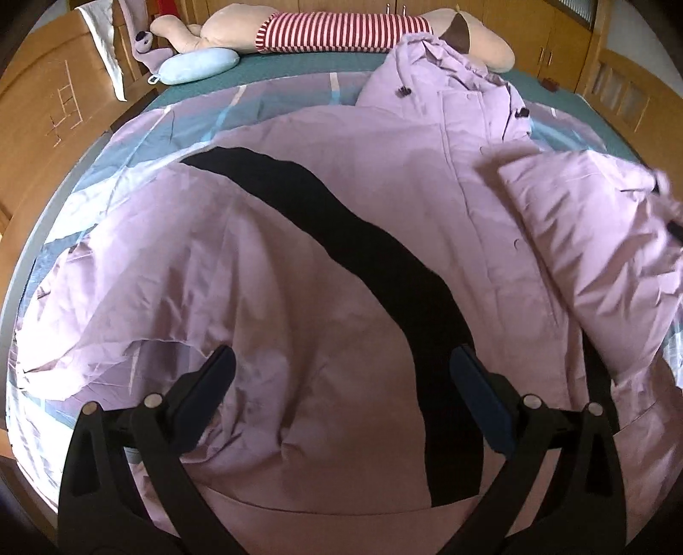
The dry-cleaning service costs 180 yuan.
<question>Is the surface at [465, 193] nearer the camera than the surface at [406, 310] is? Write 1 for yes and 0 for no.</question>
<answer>0</answer>
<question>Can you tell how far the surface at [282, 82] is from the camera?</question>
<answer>Roughly 45.4 centimeters.</answer>
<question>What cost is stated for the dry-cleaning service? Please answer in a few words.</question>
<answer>180 yuan</answer>
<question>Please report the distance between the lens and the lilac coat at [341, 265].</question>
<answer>Around 19.1 centimeters.</answer>
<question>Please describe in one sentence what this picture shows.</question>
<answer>A pale purple hooded jacket with a black stripe is spread out on a bed with wooden ends, with soft toys lying behind it and two dark gripper fingers in the foreground.</answer>
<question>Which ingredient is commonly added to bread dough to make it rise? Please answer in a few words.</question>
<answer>Yeast</answer>
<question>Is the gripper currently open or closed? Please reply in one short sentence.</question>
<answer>The gripper is open.</answer>
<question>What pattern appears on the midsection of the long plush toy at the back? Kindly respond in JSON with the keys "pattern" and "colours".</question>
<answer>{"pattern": "stripes", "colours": ["red", "white"]}</answer>
